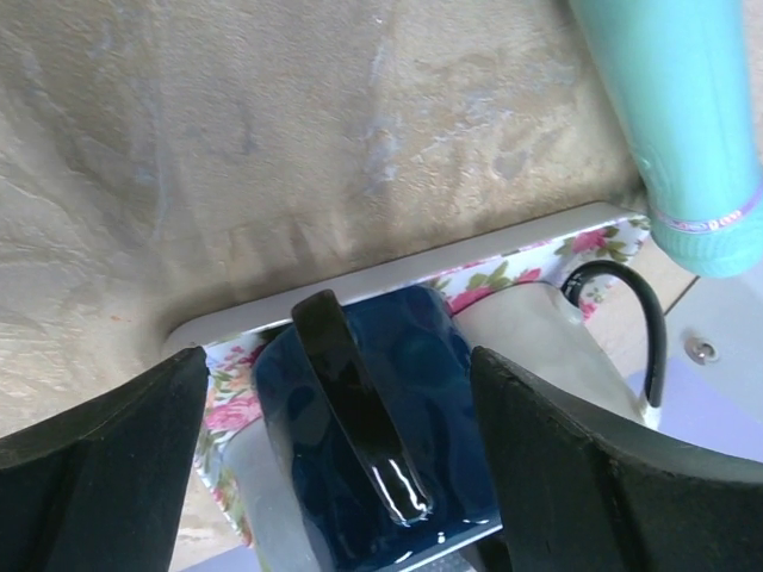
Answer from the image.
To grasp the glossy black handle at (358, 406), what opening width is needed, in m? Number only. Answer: 0.014
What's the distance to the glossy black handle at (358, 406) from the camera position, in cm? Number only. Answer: 14.4
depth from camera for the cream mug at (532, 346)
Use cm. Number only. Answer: 22.6
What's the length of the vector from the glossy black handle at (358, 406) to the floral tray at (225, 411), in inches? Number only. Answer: 4.3
